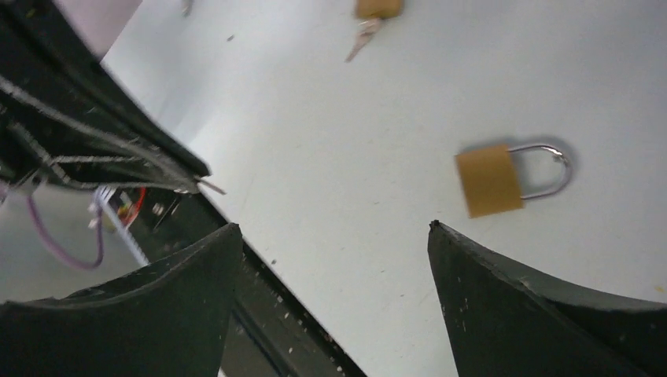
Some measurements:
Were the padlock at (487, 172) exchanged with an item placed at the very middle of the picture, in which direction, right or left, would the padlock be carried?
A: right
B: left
B: left
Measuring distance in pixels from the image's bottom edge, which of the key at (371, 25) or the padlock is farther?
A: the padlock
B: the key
B: the key
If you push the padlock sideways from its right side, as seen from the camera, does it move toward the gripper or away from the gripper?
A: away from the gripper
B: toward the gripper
B: toward the gripper
